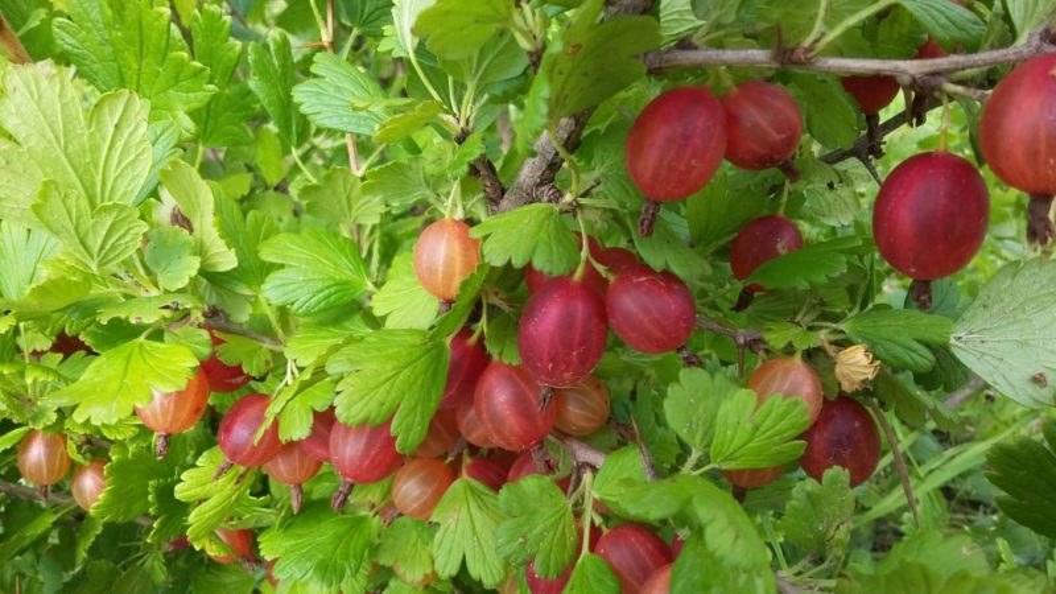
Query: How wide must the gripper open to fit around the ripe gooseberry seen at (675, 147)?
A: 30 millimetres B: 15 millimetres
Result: B
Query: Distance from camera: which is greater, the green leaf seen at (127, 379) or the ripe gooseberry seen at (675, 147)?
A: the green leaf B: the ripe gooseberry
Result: A
